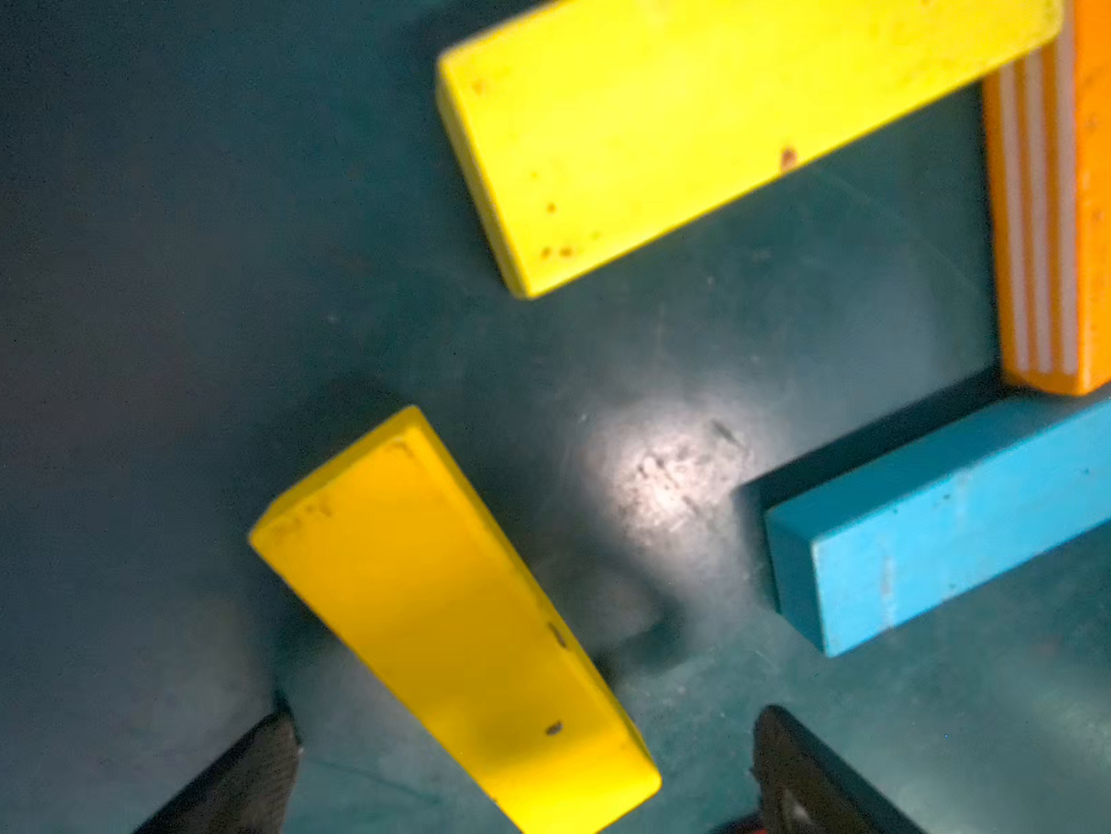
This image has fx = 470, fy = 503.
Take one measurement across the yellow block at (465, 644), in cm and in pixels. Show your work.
Physical span ≈ 3.0 cm
Opposite edges: (395, 694), (542, 592)
Span in the image = sqrt((542 - 395)^2 + (694 - 592)^2) = 179 px
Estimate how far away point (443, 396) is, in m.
0.081
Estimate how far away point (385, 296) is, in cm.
7.5
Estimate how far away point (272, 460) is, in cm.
8.0
